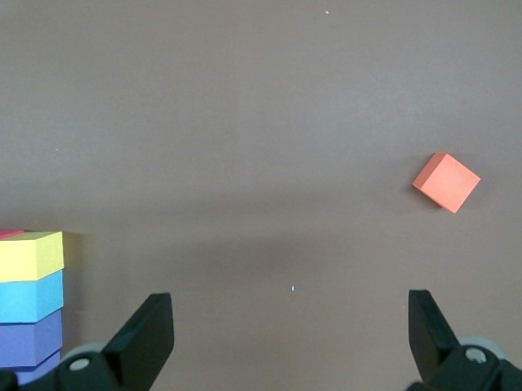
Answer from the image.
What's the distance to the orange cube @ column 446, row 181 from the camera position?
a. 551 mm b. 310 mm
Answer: a
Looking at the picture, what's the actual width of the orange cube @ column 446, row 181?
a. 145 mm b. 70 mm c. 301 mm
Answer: b
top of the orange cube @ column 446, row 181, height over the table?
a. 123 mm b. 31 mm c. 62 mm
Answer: c
